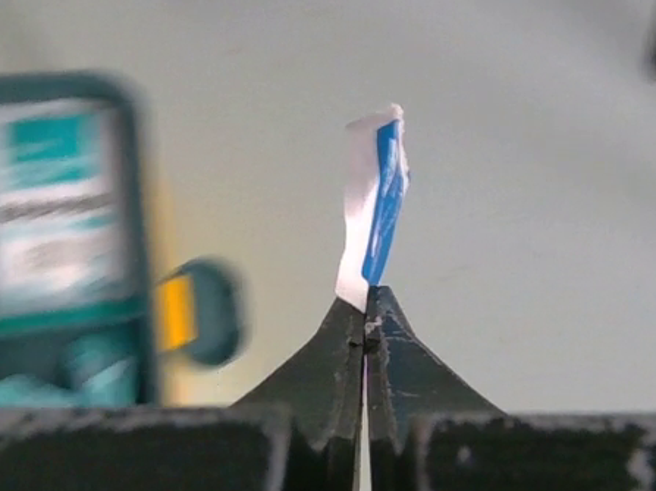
Taking point (405, 406) as the reference, how far behind it is point (483, 10) in depth? Answer: 15.2 inches.
Give me the depth of point (526, 214). Answer: 17.0 inches.
What's the depth to point (317, 268)? Answer: 15.8 inches.
What distance is point (612, 327) from the camera at? Answer: 16.7 inches.
What's the z-distance of point (498, 345) from the camera? Answer: 16.1 inches.
